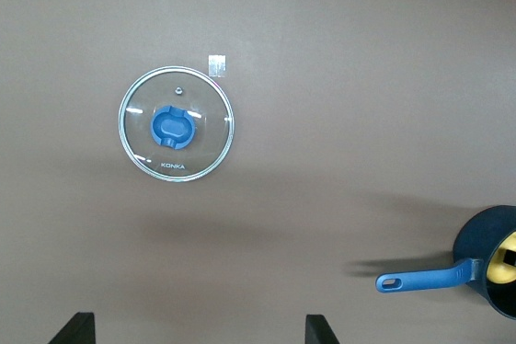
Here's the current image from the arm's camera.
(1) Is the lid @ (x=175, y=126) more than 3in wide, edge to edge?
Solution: yes
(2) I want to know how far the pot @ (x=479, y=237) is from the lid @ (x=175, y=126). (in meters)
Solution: 0.501m
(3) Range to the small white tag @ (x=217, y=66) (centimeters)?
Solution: 52.4cm
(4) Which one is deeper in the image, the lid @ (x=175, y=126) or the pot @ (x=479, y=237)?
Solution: the pot
